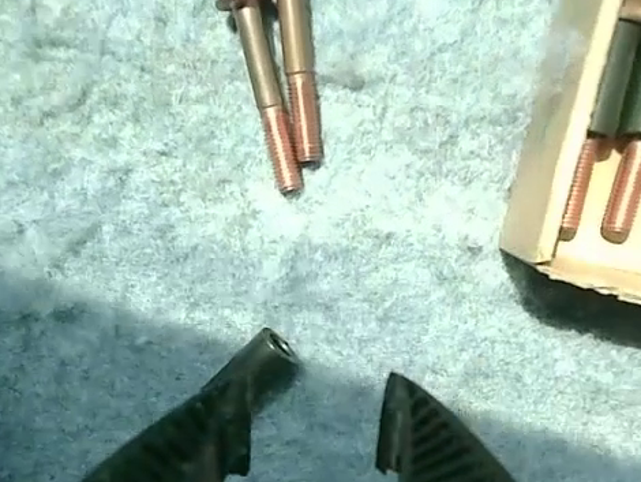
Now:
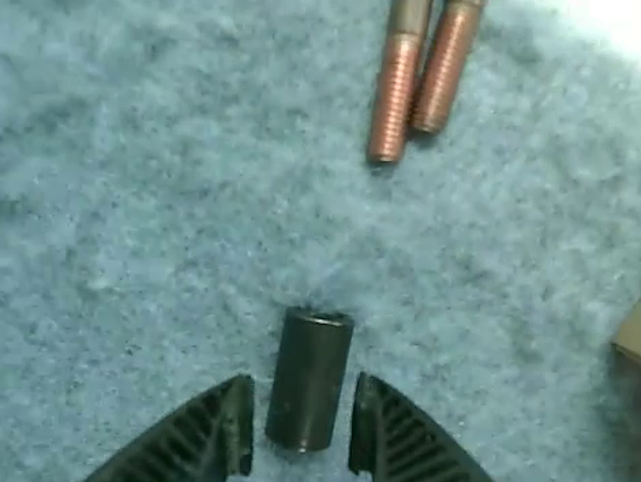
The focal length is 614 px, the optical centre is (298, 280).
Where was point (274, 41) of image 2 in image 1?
[192, 144]
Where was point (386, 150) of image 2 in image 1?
[288, 183]
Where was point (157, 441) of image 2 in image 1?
on the gripper
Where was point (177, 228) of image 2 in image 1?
[177, 285]
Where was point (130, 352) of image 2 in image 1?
[178, 379]
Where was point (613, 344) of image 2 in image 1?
[499, 248]
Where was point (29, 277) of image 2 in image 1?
[97, 354]
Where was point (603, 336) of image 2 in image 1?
[491, 244]
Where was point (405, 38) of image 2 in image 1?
[270, 110]
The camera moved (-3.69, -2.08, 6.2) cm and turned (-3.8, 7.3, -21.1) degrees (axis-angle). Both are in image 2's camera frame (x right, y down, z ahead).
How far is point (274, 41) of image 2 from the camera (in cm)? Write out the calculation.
In image 1: (192, 144)
Lens distortion: small
Without the rotation = (192, 144) rotated by (3.8, -7.3, 21.1) degrees = (175, 52)
Disparity in x = 175 − 274 = -99 px
Pixels from centre = 175 − 298 = -123 px
Depth = (focal length × move right − pixels from centre × move ahead) / disparity = (614 × (-3.69) − (-123) × 6.2) / (-99) = (-2265.66 − (-762.6)) / (-99) = -1503.06 / (-99) = 15.2 cm
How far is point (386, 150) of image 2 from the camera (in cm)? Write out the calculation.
In image 1: (288, 183)
Lens distortion: small
Without the rotation = (288, 183) rotated by (3.8, -7.3, 21.1) degrees = (254, 129)
Disparity in x = 254 − 386 = -132 px
Pixels from centre = 254 − 298 = -44 px
Depth = (focal length × move right − pixels from centre × move ahead) / disparity = (614 × (-3.69) − (-44) × 6.2) / (-132) = (-2265.66 − (-272.8)) / (-132) = -1992.86 / (-132) = 15.1 cm
